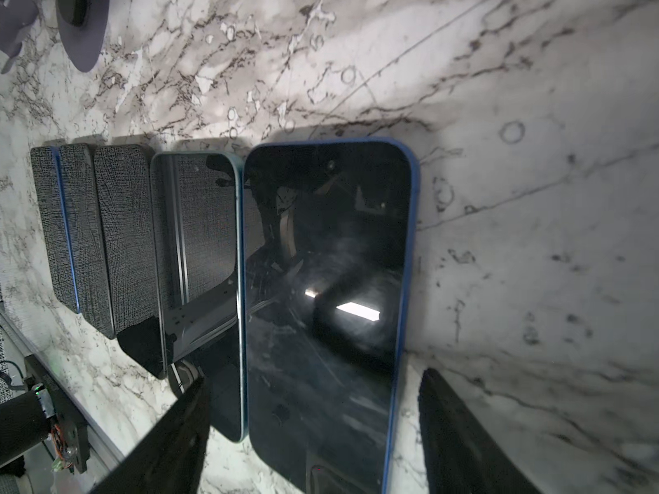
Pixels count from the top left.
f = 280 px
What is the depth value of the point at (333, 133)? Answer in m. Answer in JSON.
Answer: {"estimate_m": 0.103}
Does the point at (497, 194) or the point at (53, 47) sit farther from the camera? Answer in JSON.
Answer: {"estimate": "point at (53, 47)"}
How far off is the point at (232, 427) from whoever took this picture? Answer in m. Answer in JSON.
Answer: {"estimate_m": 0.149}
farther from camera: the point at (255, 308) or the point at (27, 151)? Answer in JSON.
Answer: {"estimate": "point at (27, 151)"}
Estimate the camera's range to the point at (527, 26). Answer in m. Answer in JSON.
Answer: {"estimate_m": 0.075}
